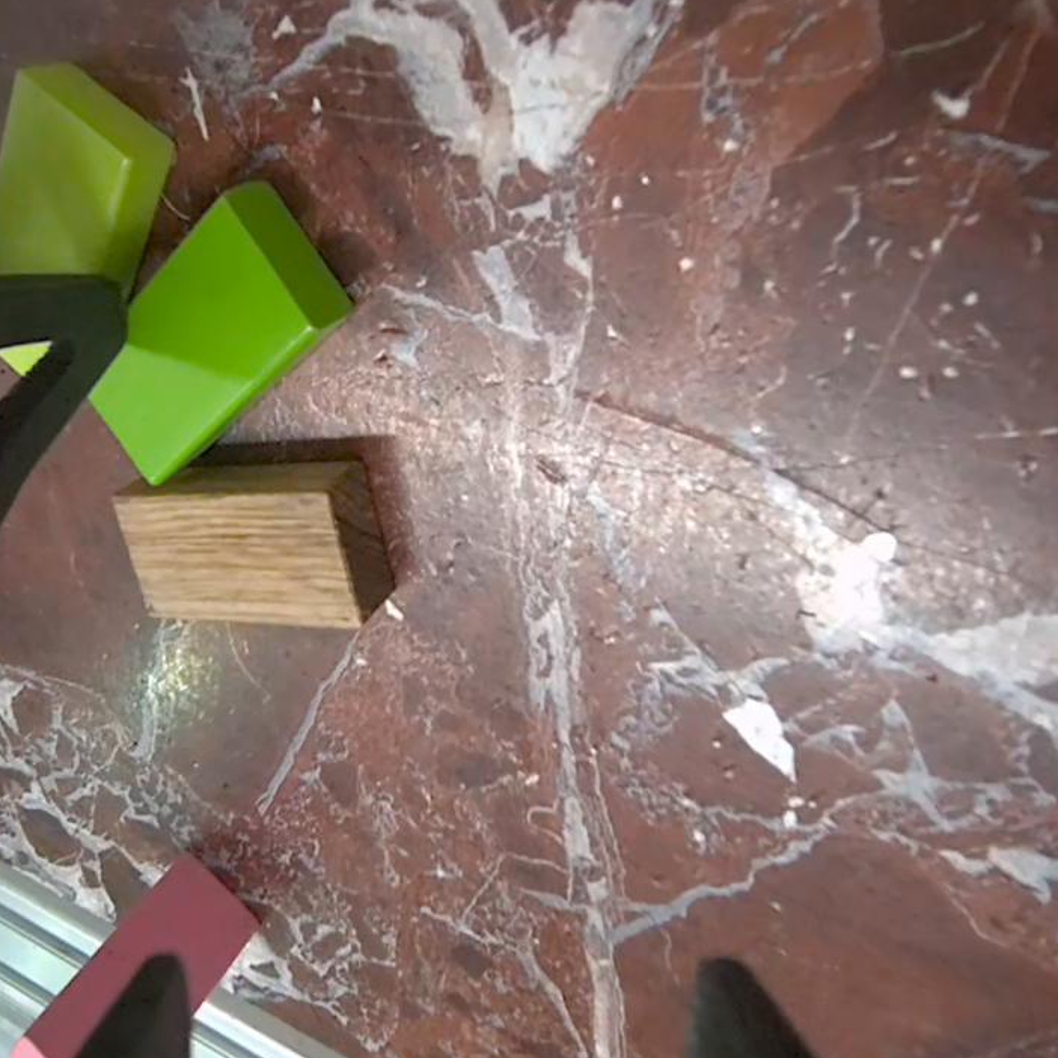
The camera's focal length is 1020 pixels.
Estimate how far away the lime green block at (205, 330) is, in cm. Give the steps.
Physical size ~ 3.0 cm
Edge pixels: (155, 275), (263, 393)
Size in pixels = sqrt((263 - 155)**2 + (393 - 275)**2) = 160 px
Distance = focal length * physical size / size in pixels = 1020 * 3.0 / 160 = 19.1 cm
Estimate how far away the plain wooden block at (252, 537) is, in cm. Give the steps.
Physical size ~ 3.2 cm
Edge pixels: (250, 466), (256, 622)
Size in pixels = sqrt((256 - 250)**2 + (622 - 466)**2) = 156 px
Distance = focal length * physical size / size in pixels = 1020 * 3.2 / 156 = 20.9 cm
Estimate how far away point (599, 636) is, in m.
0.199
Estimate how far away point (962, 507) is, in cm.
16.0
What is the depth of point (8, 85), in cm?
21.9
